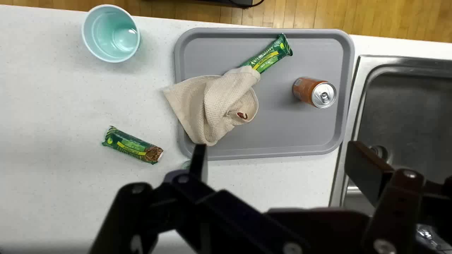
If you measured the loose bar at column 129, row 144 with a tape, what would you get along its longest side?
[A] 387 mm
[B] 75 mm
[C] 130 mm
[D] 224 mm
[C] 130 mm

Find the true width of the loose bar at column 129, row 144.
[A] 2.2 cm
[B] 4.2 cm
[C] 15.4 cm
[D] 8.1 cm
[B] 4.2 cm

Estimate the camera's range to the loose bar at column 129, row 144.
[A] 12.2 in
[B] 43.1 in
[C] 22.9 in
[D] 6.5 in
[C] 22.9 in

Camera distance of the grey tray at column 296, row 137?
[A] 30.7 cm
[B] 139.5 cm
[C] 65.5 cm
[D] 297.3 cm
[C] 65.5 cm

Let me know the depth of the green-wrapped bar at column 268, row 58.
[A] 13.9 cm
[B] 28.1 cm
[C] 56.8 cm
[C] 56.8 cm

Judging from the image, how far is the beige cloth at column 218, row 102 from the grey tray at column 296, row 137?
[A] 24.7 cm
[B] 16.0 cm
[A] 24.7 cm

